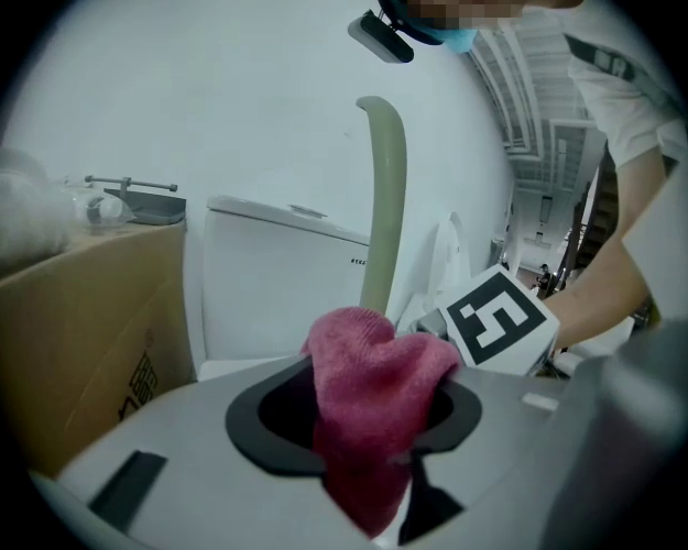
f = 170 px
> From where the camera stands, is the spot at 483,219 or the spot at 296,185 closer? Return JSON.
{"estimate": "spot at 296,185"}
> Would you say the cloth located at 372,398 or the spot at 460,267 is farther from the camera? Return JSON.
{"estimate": "spot at 460,267"}
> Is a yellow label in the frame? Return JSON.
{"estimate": false}
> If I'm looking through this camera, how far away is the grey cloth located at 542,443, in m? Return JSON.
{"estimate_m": null}
